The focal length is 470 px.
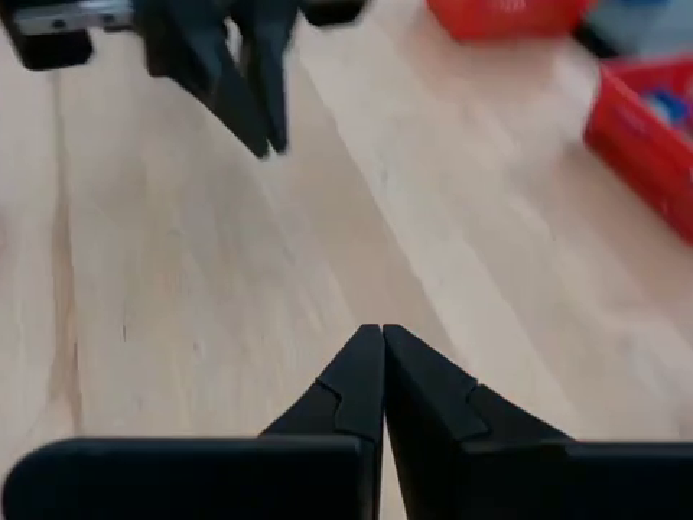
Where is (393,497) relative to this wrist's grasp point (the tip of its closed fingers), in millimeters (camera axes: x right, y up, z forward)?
(13, -87, 100)

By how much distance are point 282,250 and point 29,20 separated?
0.159 meters

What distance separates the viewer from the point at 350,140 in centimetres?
34.9

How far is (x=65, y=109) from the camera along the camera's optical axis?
322 mm

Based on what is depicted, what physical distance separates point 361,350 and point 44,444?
0.185 m

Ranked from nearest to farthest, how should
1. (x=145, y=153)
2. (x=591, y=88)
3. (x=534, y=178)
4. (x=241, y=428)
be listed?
(x=241, y=428) < (x=145, y=153) < (x=534, y=178) < (x=591, y=88)

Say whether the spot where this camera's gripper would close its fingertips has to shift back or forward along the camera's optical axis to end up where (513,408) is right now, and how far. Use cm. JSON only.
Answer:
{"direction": "back", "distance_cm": 4.2}

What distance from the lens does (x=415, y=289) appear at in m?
0.279

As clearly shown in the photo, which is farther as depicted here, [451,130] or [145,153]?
[451,130]

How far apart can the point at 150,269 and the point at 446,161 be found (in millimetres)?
220

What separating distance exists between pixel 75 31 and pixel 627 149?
365 millimetres

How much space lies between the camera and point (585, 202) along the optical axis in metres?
0.348

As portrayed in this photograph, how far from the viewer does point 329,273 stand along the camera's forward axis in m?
0.275

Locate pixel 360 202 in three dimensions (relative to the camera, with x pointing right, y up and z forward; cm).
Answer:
(0.9, 3.8, 31.2)

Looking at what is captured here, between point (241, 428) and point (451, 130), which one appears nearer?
point (241, 428)

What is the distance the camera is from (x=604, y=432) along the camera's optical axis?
0.243 metres

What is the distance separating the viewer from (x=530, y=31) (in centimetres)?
47.3

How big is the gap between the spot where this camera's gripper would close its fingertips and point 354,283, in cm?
16.5

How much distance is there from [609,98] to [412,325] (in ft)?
0.795

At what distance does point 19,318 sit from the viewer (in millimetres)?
230

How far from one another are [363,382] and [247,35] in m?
0.200

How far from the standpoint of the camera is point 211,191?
0.979ft

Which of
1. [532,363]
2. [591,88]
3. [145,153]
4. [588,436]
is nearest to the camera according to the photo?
[588,436]

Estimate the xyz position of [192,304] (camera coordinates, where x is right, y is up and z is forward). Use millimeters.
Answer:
(-83, -24, 250)

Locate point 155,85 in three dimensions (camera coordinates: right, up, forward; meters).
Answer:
(-0.145, 0.132, 0.352)

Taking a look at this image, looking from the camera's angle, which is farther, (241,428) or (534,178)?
(534,178)

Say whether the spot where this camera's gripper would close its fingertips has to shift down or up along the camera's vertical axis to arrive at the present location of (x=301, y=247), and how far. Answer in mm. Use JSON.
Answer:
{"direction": "up", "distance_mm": 27}
